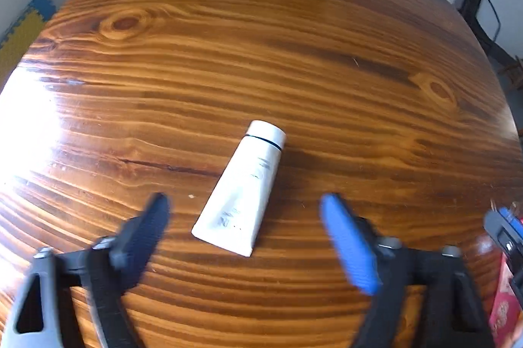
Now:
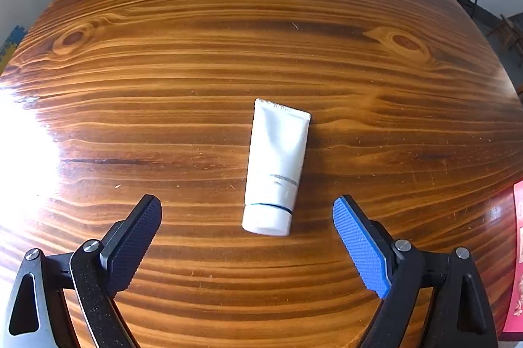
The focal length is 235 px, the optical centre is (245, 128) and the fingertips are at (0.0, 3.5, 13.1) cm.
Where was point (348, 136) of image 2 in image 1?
[391, 171]
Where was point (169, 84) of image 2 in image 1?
[239, 99]
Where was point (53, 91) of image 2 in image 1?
[103, 79]
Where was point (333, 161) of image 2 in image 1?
[379, 191]
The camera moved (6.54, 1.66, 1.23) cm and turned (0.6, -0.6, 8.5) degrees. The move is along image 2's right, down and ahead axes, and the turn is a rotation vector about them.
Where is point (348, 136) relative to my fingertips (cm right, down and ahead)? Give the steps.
Match in image 1: (391, 171)
Lens distortion: too large to triangulate
Depth by eye: about 18.4 cm
Right of the camera: about 8.7 cm
Down from the camera: about 0.7 cm
Offset = (right, down, depth) - fingertips = (8.7, 0.7, 18.4) - (0.0, 3.5, 13.1) = (8.7, -2.8, 5.3) cm
Between the fingers? no
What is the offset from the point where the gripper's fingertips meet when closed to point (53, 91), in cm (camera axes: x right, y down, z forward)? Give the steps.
Match in image 1: (103, 79)
Lens distortion: too large to triangulate
Depth by eye: about 20.3 cm
Right of the camera: about -22.5 cm
Down from the camera: about -4.3 cm
Offset = (right, down, depth) - fingertips = (-22.5, -4.3, 20.3) - (0.0, 3.5, 13.1) = (-22.5, -7.8, 7.2) cm
Between the fingers? no
